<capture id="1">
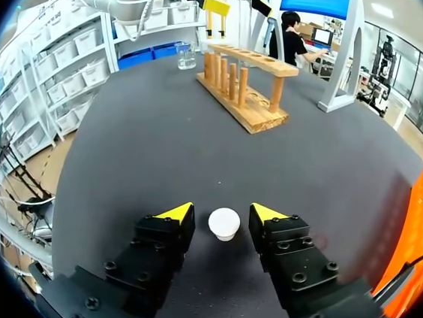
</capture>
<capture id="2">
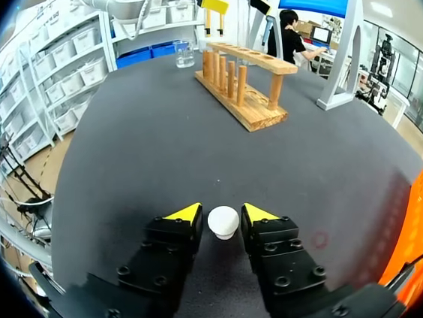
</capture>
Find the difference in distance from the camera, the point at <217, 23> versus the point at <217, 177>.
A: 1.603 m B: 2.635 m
A
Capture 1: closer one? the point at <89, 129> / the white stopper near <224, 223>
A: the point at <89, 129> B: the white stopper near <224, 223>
B
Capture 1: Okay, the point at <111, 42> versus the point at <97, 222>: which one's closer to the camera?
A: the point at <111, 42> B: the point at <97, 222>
B
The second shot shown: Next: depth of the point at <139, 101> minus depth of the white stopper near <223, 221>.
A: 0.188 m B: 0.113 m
A
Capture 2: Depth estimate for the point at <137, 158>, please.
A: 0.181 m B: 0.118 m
A
